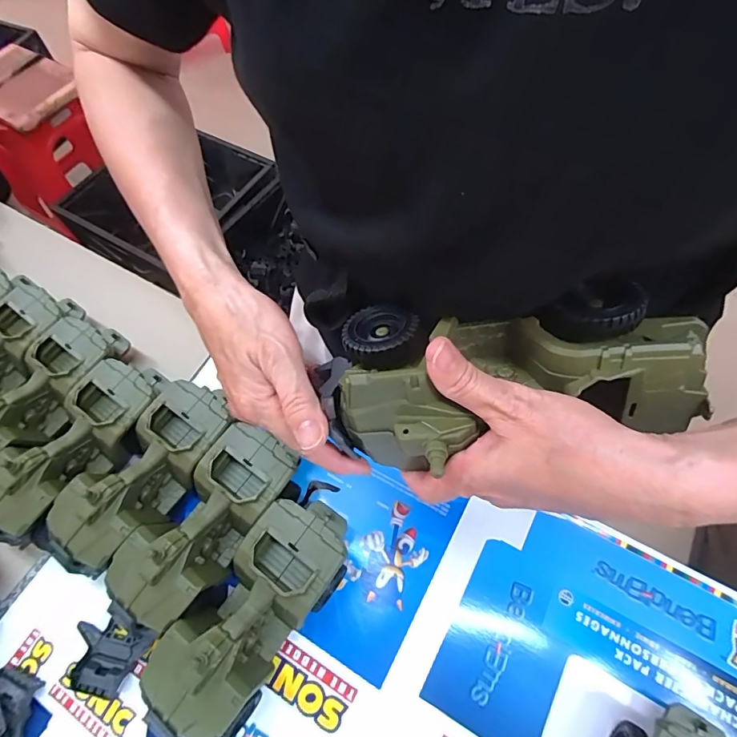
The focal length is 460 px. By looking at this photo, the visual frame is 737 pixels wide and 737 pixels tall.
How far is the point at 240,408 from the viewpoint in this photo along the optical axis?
0.269 m

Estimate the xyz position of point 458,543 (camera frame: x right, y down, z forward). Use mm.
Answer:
(84, 164, 435)

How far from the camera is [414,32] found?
0.483ft

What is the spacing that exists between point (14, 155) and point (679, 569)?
64.03 inches

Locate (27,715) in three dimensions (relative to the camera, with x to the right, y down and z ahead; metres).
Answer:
(-0.281, 0.286, 0.382)

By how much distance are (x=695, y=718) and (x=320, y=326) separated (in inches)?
15.74

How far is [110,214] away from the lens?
1.319 metres

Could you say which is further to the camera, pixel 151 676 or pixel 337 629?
pixel 337 629

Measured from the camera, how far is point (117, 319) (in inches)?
28.94

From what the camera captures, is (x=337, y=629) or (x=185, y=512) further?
(x=185, y=512)

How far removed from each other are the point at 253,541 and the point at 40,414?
0.912 feet

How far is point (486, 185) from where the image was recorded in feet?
0.555

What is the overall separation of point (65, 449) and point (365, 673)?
33.6 cm

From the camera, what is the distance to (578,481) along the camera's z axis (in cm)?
19.5

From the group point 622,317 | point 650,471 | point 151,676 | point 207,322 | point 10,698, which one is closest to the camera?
point 650,471

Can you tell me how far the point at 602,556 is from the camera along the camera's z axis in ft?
1.388

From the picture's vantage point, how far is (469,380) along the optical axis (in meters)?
0.223

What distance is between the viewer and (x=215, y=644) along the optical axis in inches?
13.29

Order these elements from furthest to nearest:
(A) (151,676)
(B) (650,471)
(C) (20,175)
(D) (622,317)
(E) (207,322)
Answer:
(C) (20,175) > (A) (151,676) > (E) (207,322) > (D) (622,317) > (B) (650,471)

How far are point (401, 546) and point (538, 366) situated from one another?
10.48 inches

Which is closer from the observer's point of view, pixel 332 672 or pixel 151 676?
pixel 151 676

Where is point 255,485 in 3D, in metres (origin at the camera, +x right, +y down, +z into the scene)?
(-0.104, 0.108, 0.426)

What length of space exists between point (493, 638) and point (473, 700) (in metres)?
0.049
